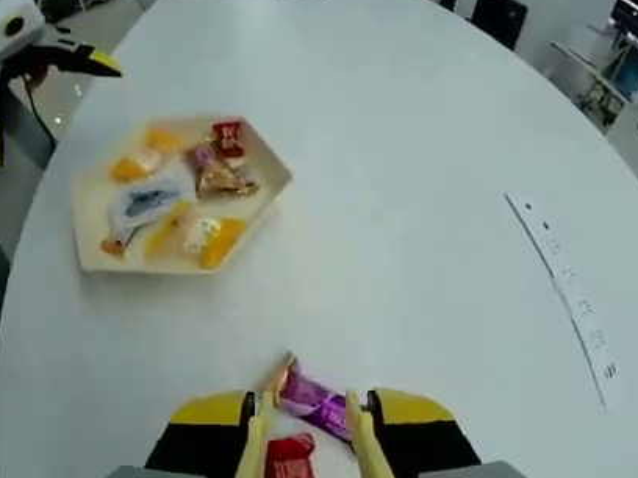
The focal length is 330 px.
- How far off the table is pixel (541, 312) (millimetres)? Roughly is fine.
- 0 mm
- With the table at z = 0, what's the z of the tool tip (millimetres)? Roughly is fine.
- 101 mm
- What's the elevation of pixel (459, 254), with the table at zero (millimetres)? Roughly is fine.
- 0 mm
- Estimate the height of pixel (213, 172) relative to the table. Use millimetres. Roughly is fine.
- 25 mm
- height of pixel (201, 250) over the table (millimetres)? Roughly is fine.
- 23 mm
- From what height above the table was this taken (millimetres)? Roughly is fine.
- 235 mm
